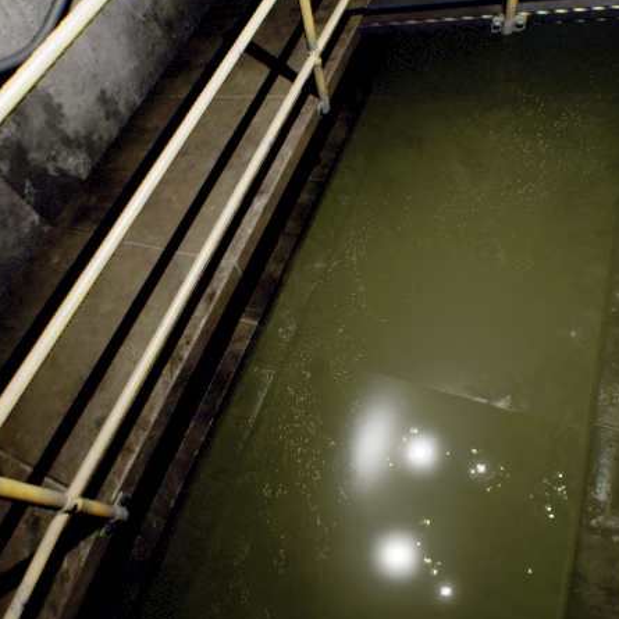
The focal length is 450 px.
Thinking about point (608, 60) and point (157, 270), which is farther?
point (608, 60)

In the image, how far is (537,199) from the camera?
3.26m

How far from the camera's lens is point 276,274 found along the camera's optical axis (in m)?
3.01

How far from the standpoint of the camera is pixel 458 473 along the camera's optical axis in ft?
8.08

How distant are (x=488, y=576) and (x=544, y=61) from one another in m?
3.86

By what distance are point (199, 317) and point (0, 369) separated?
3.75ft

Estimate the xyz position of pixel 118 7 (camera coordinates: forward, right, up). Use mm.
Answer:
(2833, -1267, 1992)

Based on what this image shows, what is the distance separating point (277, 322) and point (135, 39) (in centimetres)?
221

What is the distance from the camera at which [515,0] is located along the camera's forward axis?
2.65 m

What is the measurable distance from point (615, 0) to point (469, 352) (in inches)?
79.7

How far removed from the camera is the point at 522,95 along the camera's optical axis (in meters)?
3.80

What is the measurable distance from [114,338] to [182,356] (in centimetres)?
42

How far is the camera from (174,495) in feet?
7.78

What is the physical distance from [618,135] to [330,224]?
206 cm

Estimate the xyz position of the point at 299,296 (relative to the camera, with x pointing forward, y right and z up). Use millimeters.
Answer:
(3082, -84, 83)

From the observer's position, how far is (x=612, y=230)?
3.03 m

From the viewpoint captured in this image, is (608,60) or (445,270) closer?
(445,270)

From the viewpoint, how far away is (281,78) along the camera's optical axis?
2.93 metres

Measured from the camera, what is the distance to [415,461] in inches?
99.7

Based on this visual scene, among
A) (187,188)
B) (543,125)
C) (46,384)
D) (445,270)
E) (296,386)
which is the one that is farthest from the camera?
(543,125)

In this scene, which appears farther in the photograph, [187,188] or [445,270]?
[445,270]

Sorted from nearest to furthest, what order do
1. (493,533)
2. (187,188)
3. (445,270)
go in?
(493,533)
(187,188)
(445,270)

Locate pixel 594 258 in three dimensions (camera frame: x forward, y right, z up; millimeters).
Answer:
(2957, 1710, 310)
